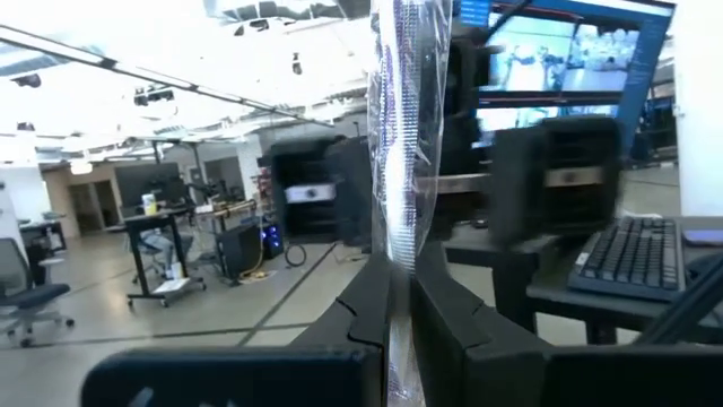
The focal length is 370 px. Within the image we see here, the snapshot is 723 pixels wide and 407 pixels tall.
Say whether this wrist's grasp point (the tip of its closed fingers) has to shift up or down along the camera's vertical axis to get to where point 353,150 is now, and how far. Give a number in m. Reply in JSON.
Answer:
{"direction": "up", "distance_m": 0.047}

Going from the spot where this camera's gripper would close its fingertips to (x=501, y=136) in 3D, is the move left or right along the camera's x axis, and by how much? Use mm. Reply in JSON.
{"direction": "right", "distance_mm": 58}

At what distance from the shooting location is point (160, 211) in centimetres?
375.3

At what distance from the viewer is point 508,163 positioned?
17.4 cm

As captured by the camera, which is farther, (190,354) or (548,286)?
(548,286)

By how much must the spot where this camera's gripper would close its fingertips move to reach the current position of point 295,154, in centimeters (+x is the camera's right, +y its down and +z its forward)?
(-4.8, -4.8, 9.3)

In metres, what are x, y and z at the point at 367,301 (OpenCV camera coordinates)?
(0.001, 0.019, 0.075)

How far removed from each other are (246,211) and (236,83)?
63.19 inches

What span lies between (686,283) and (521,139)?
1.994ft

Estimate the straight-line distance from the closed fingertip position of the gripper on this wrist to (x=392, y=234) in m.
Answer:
0.01

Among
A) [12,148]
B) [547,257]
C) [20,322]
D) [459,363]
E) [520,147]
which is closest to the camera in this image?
[459,363]

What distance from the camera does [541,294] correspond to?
667 millimetres

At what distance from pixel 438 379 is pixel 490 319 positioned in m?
0.02

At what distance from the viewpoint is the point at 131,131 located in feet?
15.64

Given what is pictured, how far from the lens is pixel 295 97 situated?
4698 millimetres

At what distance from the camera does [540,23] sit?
72.1 centimetres

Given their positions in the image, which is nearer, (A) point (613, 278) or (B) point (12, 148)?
(A) point (613, 278)

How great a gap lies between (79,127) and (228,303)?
10.624 ft

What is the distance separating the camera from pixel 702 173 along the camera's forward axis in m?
3.29

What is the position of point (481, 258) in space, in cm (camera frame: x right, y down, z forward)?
(24.3, 10.7, 76.0)

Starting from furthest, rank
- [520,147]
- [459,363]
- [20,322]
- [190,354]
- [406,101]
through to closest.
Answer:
[20,322], [520,147], [406,101], [459,363], [190,354]

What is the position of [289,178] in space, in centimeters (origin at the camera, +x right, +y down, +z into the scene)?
(-4.2, -1.6, 20.7)

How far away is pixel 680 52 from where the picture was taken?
10.691 ft

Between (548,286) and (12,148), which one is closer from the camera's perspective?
(548,286)

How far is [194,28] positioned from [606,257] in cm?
420.3

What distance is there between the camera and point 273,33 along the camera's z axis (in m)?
4.37

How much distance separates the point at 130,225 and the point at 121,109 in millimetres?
1972
